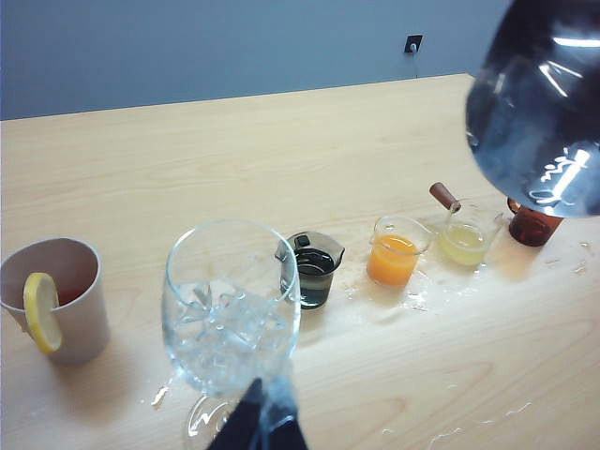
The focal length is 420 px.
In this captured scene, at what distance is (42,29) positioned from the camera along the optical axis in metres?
1.16

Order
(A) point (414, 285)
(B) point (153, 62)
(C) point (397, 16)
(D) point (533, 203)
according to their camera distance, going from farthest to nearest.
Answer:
(C) point (397, 16) → (B) point (153, 62) → (A) point (414, 285) → (D) point (533, 203)

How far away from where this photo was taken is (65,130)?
2.035ft

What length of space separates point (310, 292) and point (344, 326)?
49mm

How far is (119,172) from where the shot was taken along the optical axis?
567 mm

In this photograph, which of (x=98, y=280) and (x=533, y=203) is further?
(x=98, y=280)

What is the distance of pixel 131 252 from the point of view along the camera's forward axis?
1.536 ft

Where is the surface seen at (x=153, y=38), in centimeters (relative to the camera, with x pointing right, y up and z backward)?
(-46.7, 56.5, -129.1)

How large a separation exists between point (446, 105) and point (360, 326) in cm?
56.2

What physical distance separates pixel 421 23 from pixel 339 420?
1.65 m

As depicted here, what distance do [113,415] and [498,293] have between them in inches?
15.98

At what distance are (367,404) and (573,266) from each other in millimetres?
339

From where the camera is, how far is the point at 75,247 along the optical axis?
35.4cm

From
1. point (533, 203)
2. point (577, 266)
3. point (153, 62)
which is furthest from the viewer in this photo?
point (153, 62)

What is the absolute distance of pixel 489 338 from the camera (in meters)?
0.44

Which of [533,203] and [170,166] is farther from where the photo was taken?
[170,166]

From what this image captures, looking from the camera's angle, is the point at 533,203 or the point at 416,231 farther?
the point at 416,231

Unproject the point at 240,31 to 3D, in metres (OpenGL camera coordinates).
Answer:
(-0.218, 0.630, -1.382)

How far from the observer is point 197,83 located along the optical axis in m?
1.44

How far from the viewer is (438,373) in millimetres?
404

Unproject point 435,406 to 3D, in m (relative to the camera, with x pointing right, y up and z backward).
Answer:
(0.113, -0.160, -0.380)

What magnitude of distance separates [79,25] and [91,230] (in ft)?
3.21

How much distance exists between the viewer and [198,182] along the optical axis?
22.43 inches
